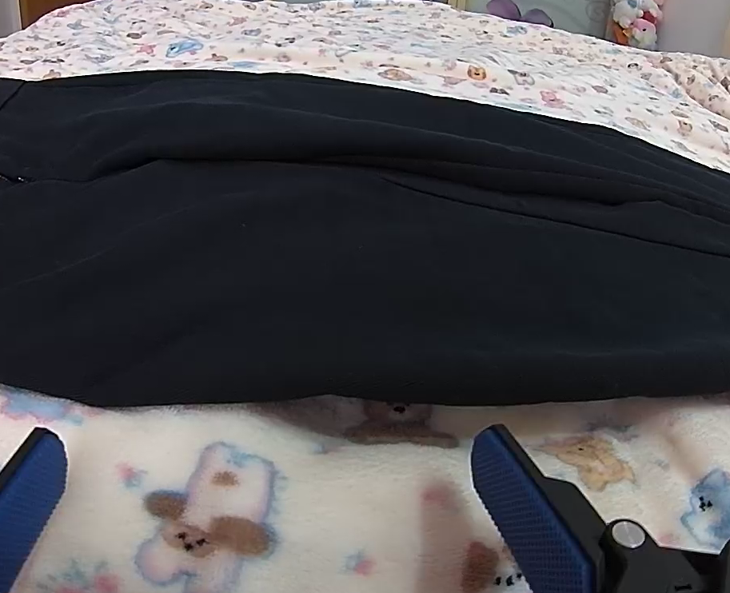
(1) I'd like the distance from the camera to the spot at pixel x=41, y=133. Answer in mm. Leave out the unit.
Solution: 305
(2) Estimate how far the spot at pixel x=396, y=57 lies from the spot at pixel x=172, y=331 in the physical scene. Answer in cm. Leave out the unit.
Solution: 53.7
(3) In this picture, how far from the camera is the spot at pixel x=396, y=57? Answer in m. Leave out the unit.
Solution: 0.571
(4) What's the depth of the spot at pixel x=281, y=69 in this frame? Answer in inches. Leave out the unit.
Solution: 19.6
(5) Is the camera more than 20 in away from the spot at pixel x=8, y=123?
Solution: no
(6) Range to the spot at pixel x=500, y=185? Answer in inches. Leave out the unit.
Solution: 11.4
